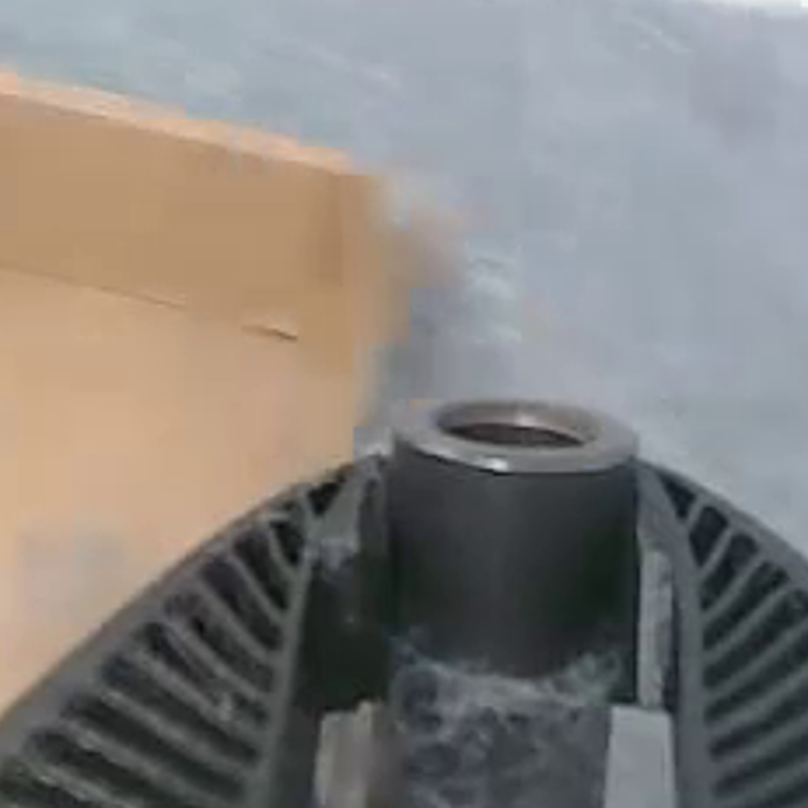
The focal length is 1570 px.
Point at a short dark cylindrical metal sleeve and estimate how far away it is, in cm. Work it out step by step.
Location: (512, 498)
Opposite edges: (390, 658), (624, 670)
Size in pixels = sqrt((624 - 390)^2 + (670 - 658)^2) = 234 px
Actual size ≈ 1.7 cm
Distance = focal length * actual size / size in pixels = 1570 * 1.7 / 234 = 11.4 cm
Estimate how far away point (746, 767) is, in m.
0.090
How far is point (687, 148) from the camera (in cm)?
36.4
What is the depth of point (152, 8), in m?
0.350
